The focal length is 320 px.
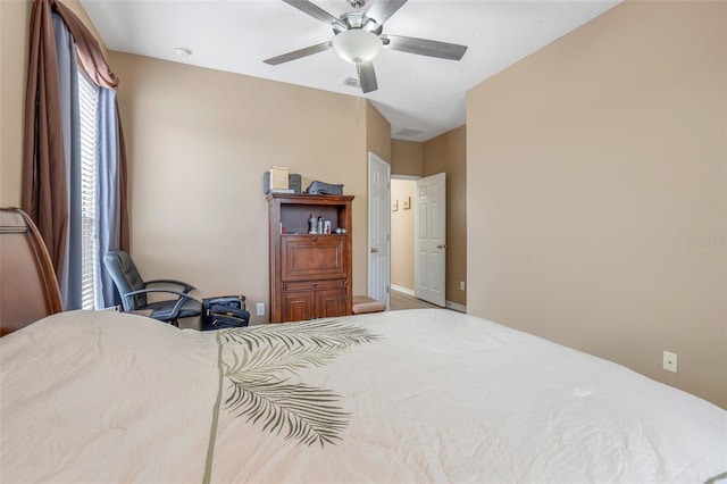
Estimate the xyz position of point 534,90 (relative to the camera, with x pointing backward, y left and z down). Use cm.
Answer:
(-300, -159, -141)

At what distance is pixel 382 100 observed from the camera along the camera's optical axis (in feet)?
13.4

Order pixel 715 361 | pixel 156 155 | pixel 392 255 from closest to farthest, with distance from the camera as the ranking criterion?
pixel 715 361 < pixel 156 155 < pixel 392 255

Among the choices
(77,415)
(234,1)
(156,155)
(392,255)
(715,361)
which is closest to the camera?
(77,415)

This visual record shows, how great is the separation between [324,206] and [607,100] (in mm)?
2724

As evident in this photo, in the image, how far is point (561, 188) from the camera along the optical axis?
2.78 meters

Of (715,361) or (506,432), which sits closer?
(506,432)

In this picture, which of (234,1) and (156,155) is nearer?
(234,1)

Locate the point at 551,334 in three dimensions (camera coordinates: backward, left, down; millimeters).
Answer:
(-2879, -1674, 824)

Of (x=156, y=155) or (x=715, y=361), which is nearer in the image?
(x=715, y=361)

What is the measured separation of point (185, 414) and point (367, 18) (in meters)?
2.28

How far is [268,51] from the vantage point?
300 centimetres

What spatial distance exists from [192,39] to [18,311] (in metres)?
2.57

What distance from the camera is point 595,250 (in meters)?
2.52

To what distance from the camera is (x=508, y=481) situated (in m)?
0.64

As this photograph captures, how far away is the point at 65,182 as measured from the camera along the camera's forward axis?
1807 millimetres

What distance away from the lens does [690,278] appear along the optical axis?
2016 mm

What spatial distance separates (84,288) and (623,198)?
411cm

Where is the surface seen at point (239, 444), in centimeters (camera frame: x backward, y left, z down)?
(-72, 28, 45)

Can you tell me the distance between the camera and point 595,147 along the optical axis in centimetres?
251

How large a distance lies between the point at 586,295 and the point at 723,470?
2.16 metres

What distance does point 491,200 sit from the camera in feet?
11.6

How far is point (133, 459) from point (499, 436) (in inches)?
31.0
